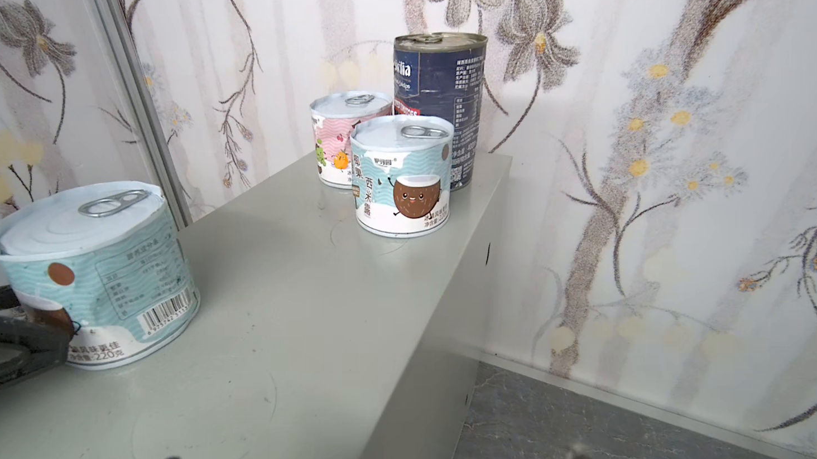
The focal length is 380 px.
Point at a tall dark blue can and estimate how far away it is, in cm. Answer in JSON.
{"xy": [436, 59], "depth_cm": 27.3}
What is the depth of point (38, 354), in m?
0.16
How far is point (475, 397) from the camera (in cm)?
58.0
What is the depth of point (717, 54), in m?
0.38
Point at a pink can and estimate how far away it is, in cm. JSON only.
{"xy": [339, 111], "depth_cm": 32.4}
